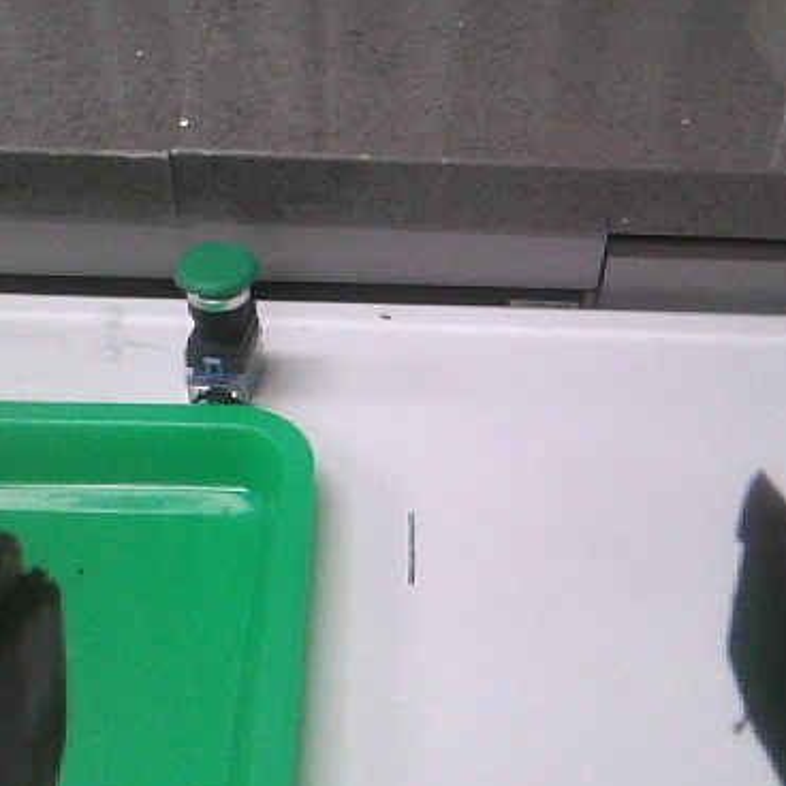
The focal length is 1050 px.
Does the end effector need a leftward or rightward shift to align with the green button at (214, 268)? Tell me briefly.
Left, judging by the image.
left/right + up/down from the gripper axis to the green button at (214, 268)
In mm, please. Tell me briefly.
You'd move 75mm left and 78mm down.
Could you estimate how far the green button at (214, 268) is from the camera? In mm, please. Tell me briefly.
479mm from the camera.
